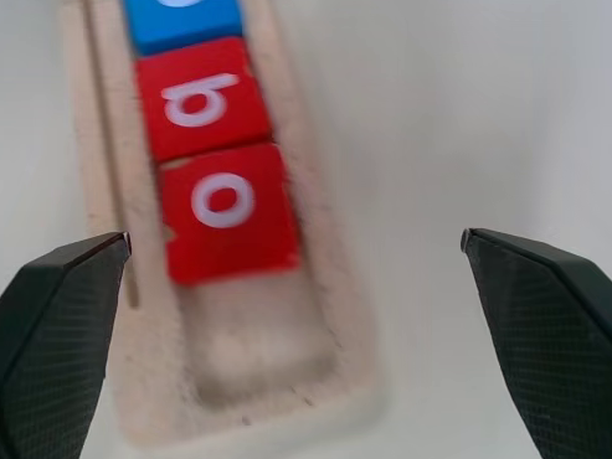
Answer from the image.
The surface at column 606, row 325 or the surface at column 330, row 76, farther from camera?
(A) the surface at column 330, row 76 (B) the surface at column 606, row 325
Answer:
(A) the surface at column 330, row 76
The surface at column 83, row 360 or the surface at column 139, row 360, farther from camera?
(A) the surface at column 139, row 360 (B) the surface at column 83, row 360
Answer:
(A) the surface at column 139, row 360
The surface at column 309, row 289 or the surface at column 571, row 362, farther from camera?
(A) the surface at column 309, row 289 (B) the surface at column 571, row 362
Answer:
(A) the surface at column 309, row 289
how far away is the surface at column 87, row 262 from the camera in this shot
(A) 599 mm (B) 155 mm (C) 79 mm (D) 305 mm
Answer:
(C) 79 mm
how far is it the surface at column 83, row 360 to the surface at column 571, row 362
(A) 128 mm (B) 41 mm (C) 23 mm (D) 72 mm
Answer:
(D) 72 mm
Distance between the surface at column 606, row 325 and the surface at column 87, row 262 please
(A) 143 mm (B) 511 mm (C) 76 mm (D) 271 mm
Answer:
(C) 76 mm
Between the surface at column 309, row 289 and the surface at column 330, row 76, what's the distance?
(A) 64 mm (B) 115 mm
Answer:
(A) 64 mm
